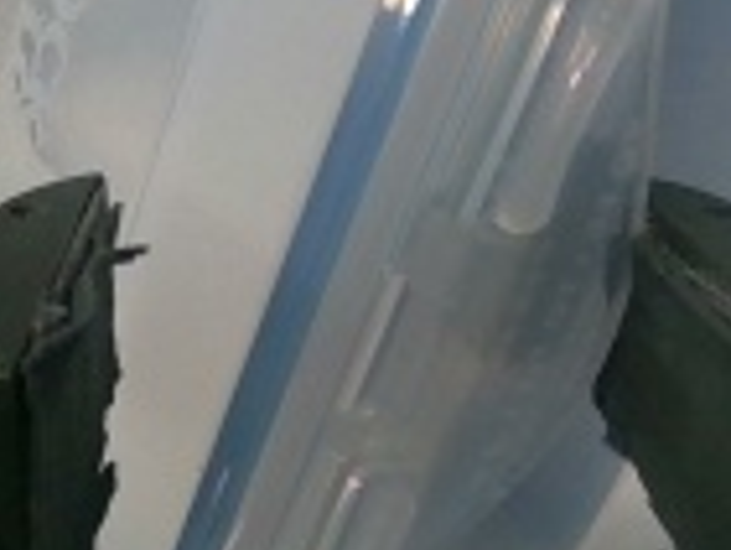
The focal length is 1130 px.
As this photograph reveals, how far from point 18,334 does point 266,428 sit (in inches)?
0.83

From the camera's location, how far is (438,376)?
9.1cm

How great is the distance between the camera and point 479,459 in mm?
101

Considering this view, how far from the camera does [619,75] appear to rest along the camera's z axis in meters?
0.09

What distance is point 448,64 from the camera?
0.256 feet

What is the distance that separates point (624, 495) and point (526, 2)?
0.308 feet

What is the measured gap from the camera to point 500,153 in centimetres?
8.4

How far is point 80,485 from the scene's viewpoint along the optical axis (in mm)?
81

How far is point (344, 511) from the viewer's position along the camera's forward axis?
0.302 ft

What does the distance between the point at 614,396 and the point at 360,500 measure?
0.02 metres

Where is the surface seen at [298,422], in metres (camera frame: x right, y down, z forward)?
(-0.005, 0.011, 0.087)

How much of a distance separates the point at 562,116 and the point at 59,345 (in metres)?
0.04

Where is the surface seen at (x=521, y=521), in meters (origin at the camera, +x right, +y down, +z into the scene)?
(0.018, 0.028, 0.135)

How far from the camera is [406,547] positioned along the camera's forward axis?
0.325 feet

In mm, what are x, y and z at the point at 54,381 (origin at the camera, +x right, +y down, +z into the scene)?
(-21, 7, 75)

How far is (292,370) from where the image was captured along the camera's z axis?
3.34 inches

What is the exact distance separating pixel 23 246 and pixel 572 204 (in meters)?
0.04
